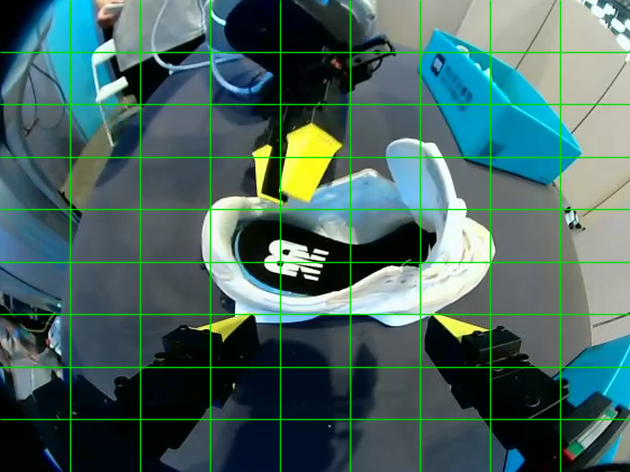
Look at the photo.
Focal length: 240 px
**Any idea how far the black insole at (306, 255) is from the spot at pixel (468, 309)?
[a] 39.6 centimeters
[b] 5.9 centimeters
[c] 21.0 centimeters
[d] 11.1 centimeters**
c

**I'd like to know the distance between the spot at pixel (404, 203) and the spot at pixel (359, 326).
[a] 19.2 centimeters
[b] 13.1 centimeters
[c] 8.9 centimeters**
b

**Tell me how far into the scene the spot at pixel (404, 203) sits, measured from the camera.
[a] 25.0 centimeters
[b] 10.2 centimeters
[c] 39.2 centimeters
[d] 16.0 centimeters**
d

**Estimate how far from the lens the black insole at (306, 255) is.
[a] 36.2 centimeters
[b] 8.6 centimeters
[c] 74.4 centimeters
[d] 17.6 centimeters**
d

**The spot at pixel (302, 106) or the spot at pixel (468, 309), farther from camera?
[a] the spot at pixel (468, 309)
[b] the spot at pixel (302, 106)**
a

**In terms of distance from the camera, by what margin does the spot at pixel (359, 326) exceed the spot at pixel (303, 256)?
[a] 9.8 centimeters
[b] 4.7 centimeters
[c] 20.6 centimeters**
b

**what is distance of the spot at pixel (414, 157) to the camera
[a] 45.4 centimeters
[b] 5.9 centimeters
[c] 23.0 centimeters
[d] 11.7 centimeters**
d

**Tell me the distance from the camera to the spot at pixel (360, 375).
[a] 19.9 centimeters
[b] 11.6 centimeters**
a

